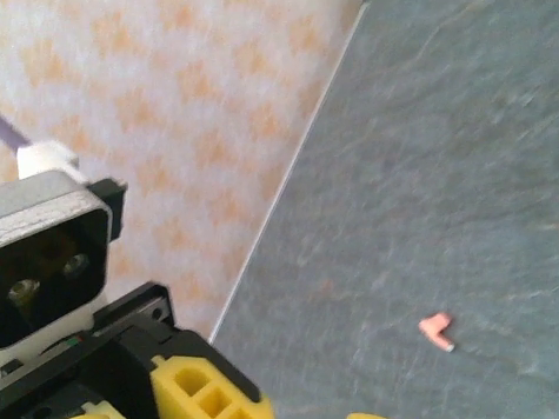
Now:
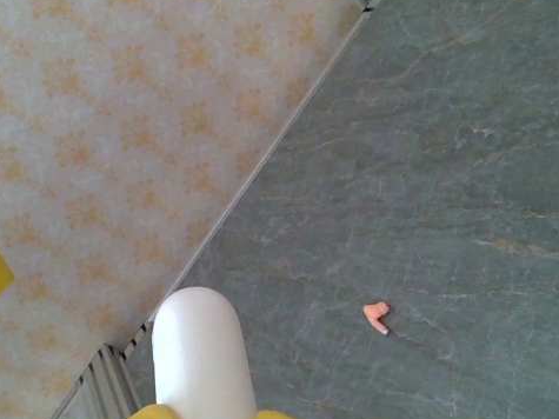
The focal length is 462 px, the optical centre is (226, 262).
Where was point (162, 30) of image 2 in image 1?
[159, 67]
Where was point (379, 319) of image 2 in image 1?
[441, 333]
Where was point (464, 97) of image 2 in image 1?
[491, 65]
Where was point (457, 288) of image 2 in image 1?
[527, 286]
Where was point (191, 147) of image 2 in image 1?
[210, 178]
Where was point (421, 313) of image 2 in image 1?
[489, 320]
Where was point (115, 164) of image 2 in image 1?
[137, 210]
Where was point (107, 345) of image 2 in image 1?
hidden
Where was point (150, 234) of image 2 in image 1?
[185, 274]
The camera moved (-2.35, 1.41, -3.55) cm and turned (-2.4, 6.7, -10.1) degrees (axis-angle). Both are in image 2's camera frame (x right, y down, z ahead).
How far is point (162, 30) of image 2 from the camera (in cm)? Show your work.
In image 1: (159, 67)
Lens distortion: small
Corrected for the turn = (159, 67) rotated by (2.4, -6.7, 10.1) degrees = (140, 26)
Parallax in x = 140 - 162 = -22 px
Pixels from centre = 140 - 226 = -86 px
Depth = (focal length * move right - pixels from centre * move ahead) / parallax = (462 * (-2.35) - (-86) * (-3.55)) / (-22) = (-1085.7 - 305.3) / (-22) = -1391 / (-22) = 63.2 cm
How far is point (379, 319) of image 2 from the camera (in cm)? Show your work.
In image 1: (441, 333)
Lens distortion: small
Corrected for the turn = (441, 333) rotated by (2.4, -6.7, 10.1) degrees = (364, 341)
Parallax in y = 341 - 319 = 22 px
Pixels from centre = 341 - 262 = 79 px
Depth = (focal length * move down - pixels from centre * move ahead) / parallax = (462 * 1.41 - 79 * (-3.55)) / 22 = (651.42 - (-280.45)) / 22 = 931.87 / 22 = 42.4 cm
